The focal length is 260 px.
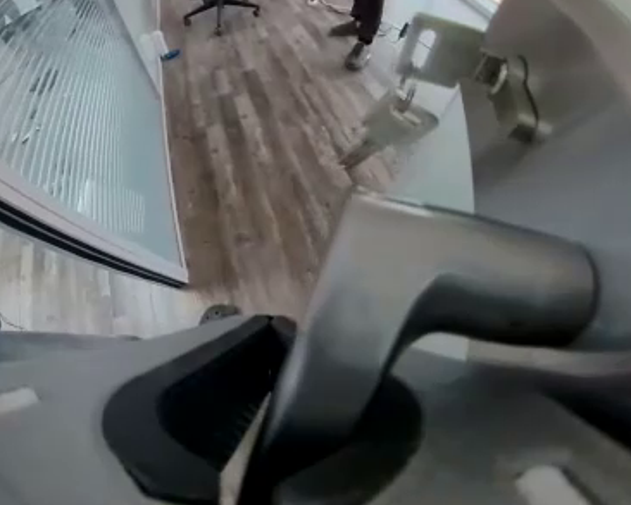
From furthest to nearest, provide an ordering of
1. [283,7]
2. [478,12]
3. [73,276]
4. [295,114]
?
[478,12]
[283,7]
[295,114]
[73,276]

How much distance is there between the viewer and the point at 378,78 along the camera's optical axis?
1.427 m

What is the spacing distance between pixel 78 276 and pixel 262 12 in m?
2.253

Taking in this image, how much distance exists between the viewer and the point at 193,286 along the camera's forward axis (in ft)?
3.402

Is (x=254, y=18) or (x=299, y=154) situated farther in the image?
(x=254, y=18)

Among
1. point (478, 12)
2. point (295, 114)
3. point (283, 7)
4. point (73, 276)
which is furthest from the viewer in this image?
point (478, 12)

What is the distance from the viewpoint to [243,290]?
1.064 meters

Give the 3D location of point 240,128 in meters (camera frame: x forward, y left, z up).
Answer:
(1.230, 0.388, 0.643)

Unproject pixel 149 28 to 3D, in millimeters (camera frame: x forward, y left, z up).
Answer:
(1127, 1115, 1478)

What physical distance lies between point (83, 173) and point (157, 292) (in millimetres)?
659

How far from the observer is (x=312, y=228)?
3.793ft

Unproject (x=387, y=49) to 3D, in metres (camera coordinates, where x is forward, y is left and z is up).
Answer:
(1.519, -0.576, 1.414)

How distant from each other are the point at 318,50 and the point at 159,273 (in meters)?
1.671

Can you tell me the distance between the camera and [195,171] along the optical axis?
1.148 metres

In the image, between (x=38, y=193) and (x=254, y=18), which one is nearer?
(x=38, y=193)

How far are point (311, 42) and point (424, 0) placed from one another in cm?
156.8

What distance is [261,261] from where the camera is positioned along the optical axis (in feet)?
3.604

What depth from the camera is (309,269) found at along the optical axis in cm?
111.6

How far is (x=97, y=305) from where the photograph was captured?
0.922 m

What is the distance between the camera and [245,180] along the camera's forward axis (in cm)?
116.8

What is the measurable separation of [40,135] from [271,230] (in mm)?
897

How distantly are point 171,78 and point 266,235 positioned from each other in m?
1.252

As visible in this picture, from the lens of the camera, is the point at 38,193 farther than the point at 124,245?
No
